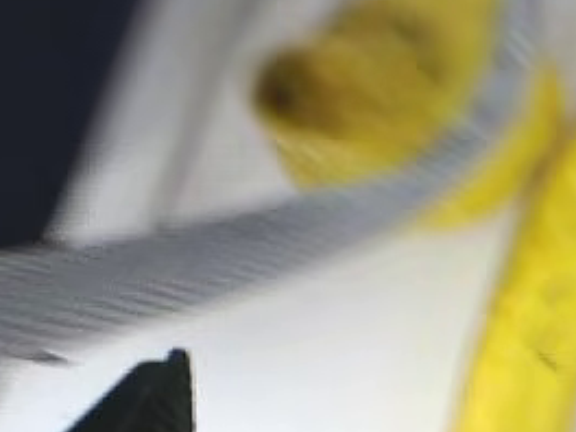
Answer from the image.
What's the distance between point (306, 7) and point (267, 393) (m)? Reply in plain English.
I get 0.149 m.

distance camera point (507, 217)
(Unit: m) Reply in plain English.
Approximately 0.363 m.

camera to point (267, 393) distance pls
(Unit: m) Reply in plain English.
Looks like 0.398 m.

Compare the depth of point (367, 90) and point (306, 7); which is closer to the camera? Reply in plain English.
Point (367, 90) is nearer the lens.

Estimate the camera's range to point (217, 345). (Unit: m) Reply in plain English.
About 0.413 m from the camera.

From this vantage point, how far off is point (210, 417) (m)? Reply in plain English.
0.409 m, roughly.

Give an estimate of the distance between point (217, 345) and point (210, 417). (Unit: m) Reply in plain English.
About 0.027 m.

